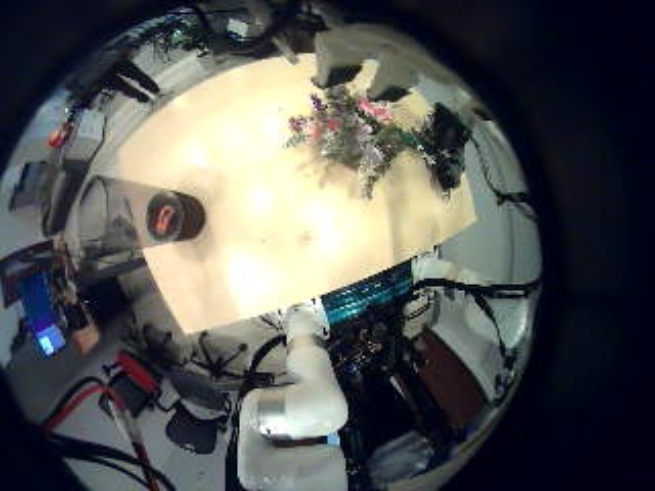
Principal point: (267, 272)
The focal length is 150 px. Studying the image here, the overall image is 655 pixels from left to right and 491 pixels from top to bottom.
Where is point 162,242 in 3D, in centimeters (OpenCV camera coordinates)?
(-20.1, -5.7, 25.6)

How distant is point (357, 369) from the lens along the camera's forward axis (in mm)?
576

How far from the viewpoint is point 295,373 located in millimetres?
249

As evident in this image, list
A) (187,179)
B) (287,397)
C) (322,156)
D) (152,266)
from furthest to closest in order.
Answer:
(152,266), (187,179), (322,156), (287,397)

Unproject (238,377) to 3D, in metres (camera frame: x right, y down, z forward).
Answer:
(-0.293, 1.079, 1.353)

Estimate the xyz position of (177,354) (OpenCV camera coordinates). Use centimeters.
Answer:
(-108.6, 100.4, 153.5)

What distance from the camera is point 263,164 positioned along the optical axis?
313 mm

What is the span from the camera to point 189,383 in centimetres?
88.9

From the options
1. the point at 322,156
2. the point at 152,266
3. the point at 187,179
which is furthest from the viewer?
the point at 152,266

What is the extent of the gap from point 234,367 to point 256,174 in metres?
1.74

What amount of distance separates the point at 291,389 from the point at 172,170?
57.2 cm

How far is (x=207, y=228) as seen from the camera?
36.7cm

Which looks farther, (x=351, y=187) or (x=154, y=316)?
(x=154, y=316)

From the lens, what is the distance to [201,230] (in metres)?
0.37

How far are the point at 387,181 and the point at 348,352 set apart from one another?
0.58m

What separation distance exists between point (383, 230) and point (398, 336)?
1.437 ft

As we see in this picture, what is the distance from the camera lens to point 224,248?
37.6cm

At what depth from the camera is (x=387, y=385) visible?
50.6cm

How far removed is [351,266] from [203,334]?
57.70 inches

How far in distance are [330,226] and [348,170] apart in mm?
147

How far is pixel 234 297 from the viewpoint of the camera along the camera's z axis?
1.343 feet

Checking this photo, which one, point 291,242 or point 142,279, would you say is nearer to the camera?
point 291,242

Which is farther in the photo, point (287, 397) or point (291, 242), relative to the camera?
point (291, 242)
